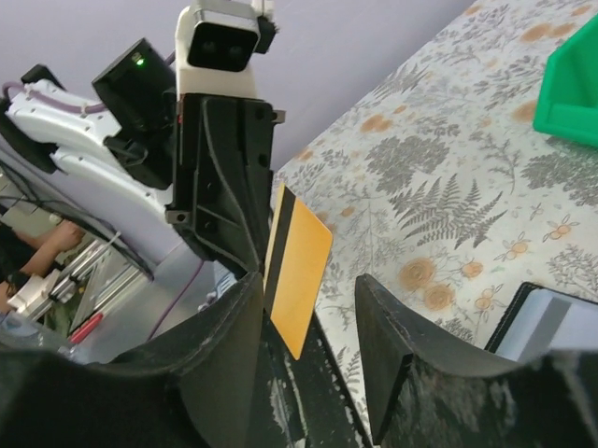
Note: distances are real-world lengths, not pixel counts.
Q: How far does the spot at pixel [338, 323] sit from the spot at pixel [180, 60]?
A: 29.2 cm
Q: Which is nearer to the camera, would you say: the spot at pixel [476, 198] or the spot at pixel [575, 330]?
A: The spot at pixel [575, 330]
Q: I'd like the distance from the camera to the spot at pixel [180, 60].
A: 27.3 cm
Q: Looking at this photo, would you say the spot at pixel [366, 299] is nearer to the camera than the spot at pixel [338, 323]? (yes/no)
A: Yes
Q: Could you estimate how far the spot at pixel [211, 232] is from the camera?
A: 29.6 cm
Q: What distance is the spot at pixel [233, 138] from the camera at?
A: 27.3 cm
